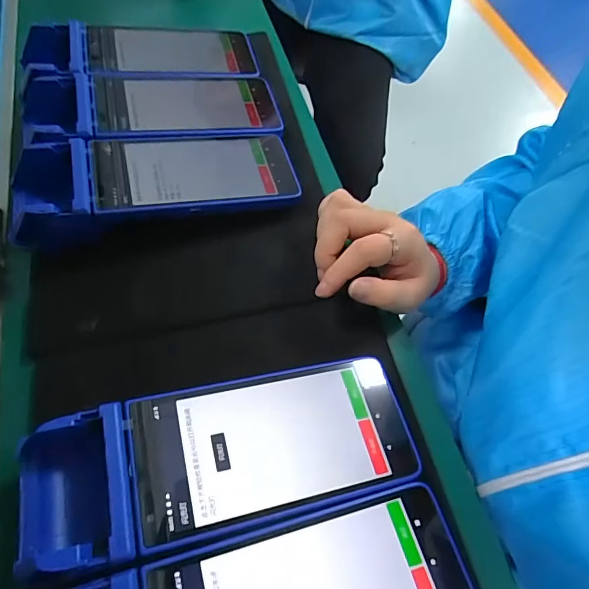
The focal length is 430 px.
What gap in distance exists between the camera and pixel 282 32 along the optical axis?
825 mm

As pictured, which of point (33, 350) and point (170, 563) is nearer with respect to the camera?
point (170, 563)

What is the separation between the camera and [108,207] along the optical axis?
1.006 ft

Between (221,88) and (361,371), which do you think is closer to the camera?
(361,371)

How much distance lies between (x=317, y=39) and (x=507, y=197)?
619 mm

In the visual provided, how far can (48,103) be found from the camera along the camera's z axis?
371 mm

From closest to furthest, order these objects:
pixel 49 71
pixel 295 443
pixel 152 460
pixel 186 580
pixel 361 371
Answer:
pixel 186 580
pixel 152 460
pixel 295 443
pixel 361 371
pixel 49 71

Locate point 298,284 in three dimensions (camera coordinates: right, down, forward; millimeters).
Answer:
(3, -7, 324)

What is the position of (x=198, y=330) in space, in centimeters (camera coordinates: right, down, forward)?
(-7.1, 2.7, 31.3)

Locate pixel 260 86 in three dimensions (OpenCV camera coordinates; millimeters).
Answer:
(-33, -199, 421)

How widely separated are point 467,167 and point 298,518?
280.0cm

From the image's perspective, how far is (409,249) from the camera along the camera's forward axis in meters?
0.296

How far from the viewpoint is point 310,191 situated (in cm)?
39.6

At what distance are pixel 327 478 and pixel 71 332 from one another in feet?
0.663

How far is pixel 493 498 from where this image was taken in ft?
0.845

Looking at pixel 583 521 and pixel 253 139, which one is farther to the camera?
pixel 253 139

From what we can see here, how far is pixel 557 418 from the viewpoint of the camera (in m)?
0.235

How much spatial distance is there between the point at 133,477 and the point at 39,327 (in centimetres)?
14.7

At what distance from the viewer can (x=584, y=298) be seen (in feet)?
0.744

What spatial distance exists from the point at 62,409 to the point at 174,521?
127 mm

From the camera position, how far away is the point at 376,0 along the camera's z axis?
30.34 inches

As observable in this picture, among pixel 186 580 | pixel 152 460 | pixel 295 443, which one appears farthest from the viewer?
pixel 295 443

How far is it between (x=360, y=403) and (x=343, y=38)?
2.561 ft
